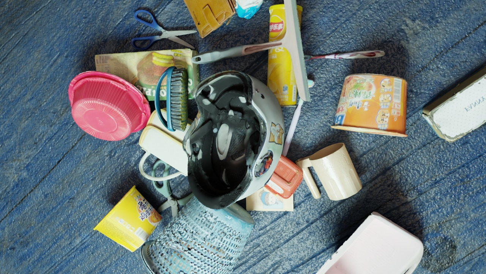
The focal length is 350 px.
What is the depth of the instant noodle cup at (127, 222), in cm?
86.0
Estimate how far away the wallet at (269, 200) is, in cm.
84.2
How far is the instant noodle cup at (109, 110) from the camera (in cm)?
80.2
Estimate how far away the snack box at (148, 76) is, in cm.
82.5
